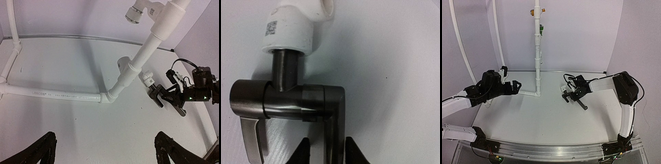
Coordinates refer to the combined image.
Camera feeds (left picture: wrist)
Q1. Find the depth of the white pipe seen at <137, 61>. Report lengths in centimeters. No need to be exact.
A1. Roughly 23 centimeters from the viewpoint.

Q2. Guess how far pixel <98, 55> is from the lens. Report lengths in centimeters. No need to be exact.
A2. 49 centimeters.

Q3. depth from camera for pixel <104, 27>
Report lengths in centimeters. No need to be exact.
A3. 55 centimeters or so.

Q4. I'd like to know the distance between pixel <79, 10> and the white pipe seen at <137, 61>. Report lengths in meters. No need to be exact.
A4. The distance is about 0.39 meters.

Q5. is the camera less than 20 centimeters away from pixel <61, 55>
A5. no

